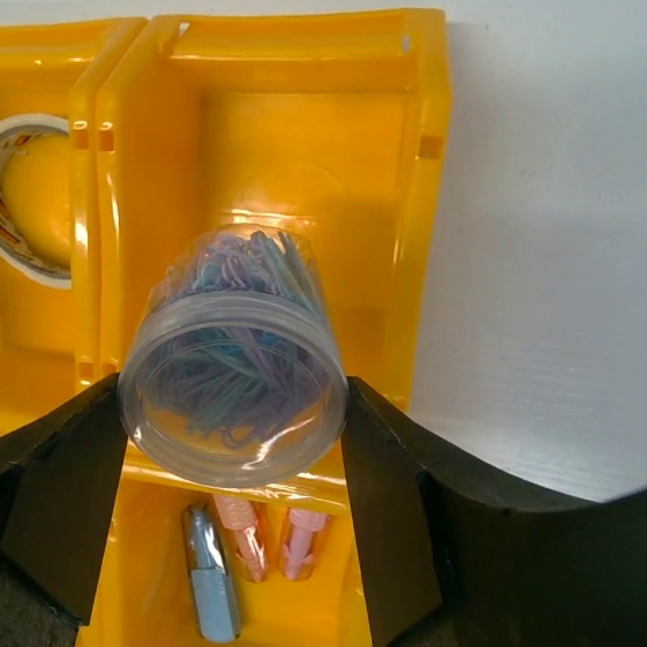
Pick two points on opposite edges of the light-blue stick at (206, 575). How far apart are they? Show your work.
Real size: about 2.3 cm
Endpoints: (191, 578), (231, 571)
Size in the image = sqrt((231 - 191)^2 + (578 - 571)^2) = 41 px
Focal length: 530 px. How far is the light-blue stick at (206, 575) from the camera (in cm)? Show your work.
Depth = focal length * real size / size in the image = 530 * 2.3 / 41 = 29.7 cm
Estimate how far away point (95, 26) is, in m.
0.224
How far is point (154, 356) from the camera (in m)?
0.135
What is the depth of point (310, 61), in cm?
20.0
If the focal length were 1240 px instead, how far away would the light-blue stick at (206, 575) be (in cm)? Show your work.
Depth = focal length * real size / size in the image = 1240 * 2.3 / 41 = 69.6 cm
